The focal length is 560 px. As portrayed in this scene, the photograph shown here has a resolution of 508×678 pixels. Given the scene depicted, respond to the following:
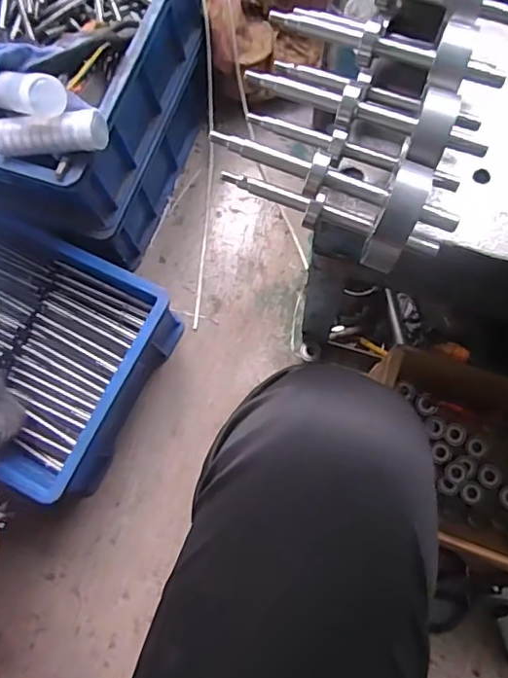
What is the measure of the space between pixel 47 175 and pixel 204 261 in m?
0.311

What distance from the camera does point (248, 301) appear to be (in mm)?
889

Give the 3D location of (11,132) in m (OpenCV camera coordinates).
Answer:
(-0.271, -0.232, 0.617)

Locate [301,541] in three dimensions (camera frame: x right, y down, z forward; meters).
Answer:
(0.029, 0.122, 0.352)

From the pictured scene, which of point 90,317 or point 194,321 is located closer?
point 90,317

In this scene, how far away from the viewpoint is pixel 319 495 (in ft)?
1.143

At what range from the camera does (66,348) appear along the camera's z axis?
2.695ft

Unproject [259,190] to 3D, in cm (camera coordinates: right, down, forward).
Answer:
(0.4, -11.0, 40.3)

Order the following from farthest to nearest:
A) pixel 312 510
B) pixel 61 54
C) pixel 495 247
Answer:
pixel 61 54
pixel 495 247
pixel 312 510

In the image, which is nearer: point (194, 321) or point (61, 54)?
point (61, 54)

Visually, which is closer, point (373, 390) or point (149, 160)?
point (373, 390)

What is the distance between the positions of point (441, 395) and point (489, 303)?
14.6 centimetres

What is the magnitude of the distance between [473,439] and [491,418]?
0.127 feet

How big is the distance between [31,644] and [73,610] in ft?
0.208

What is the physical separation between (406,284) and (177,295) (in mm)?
352

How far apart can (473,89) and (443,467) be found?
0.514 meters

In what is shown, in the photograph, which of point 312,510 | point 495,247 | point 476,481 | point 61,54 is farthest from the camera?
point 476,481

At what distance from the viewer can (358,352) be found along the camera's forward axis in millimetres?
833

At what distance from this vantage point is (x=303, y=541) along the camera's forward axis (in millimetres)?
351

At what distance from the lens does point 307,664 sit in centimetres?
35.3

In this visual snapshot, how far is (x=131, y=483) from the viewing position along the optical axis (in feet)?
2.756

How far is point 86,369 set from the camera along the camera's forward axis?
820 mm

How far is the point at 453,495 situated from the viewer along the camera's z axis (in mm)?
777
